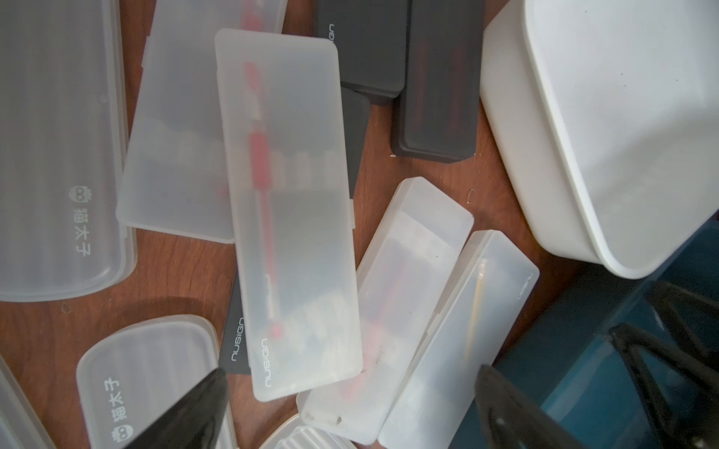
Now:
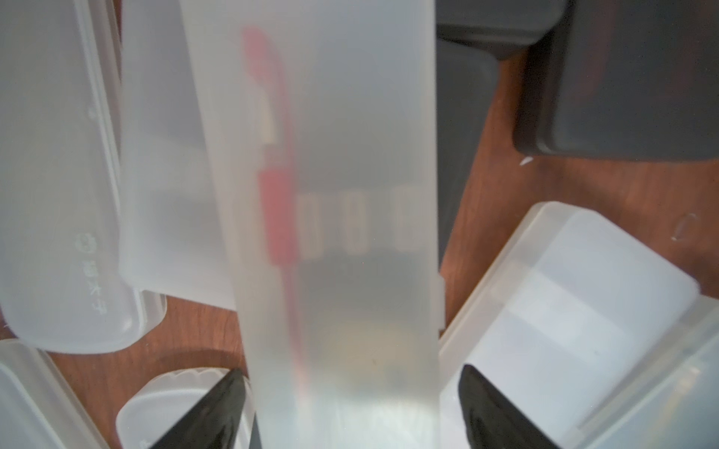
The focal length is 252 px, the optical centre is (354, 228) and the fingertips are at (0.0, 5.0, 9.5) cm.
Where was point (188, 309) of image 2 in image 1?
[158, 262]
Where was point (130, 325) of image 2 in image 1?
[108, 270]
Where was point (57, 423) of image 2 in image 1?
out of view
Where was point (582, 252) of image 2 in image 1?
[423, 201]
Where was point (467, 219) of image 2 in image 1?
[365, 190]
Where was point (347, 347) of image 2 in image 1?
[300, 240]
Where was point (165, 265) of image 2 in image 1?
[156, 210]
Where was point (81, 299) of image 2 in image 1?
[66, 244]
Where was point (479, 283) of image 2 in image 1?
[375, 229]
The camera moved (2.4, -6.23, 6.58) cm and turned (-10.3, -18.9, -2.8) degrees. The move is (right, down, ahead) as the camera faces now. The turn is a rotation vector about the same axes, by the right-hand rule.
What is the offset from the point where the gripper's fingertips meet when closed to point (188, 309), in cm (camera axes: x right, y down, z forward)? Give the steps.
In image 1: (158, 262)
Lens distortion: small
Without the rotation = (158, 262) rotated by (10.3, 18.9, 2.8) degrees = (268, 208)
Shift in y = 208 − 309 = -101 px
Pixels from centre = 208 − 228 = -20 px
Depth = (focal length × move down − pixels from centre × move ahead) / shift = (252 × (-6.23) − (-20) × 6.58) / (-101) = (-1569.96 − (-131.6)) / (-101) = -1438.36 / (-101) = 14.2 cm
Right of the camera ≈ -9.3 cm
Down from the camera ≈ 4.3 cm
From the fingertips = (right, down, depth) − fingertips = (-9.3, 4.3, 14.2) − (0.0, 5.0, 9.5) = (-9.3, -0.7, 4.7) cm
Between the fingers? no
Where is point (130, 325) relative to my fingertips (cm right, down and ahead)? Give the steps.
In image 1: (108, 270)
Lens distortion: small
Without the rotation = (108, 270) rotated by (10.3, 18.9, 2.8) degrees = (235, 212)
Shift in y = 212 − 325 = -113 px
Pixels from centre = 212 − 228 = -16 px
Depth = (focal length × move down − pixels from centre × move ahead) / shift = (252 × (-6.23) − (-16) × 6.58) / (-113) = (-1569.96 − (-105.28)) / (-113) = -1464.68 / (-113) = 13.0 cm
Right of the camera ≈ -11.6 cm
Down from the camera ≈ 4.7 cm
From the fingertips = (right, down, depth) − fingertips = (-11.6, 4.7, 13.0) − (0.0, 5.0, 9.5) = (-11.6, -0.3, 3.5) cm
Between the fingers? no
